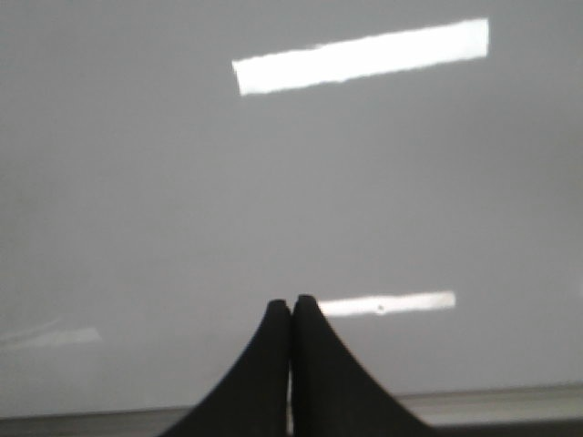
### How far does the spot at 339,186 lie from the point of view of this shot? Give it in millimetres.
That's 277 millimetres.

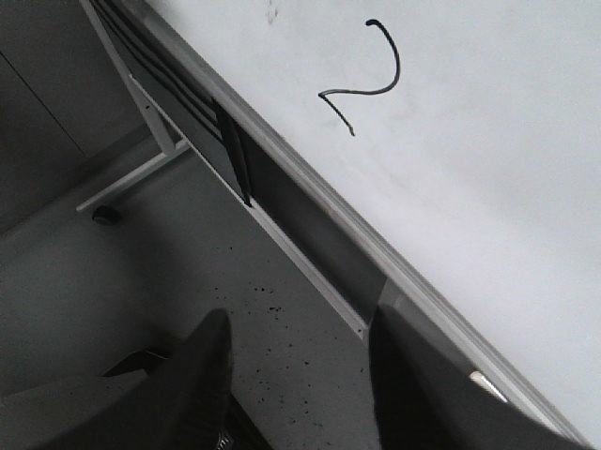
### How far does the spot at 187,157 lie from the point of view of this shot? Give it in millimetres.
That's 1303 millimetres.

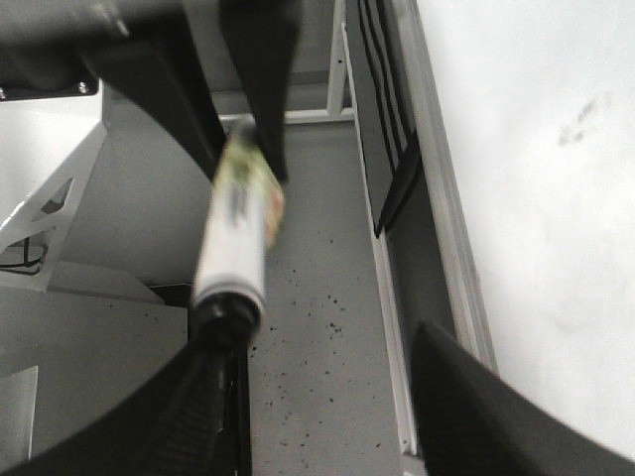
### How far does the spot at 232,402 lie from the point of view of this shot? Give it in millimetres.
That's 942 millimetres.

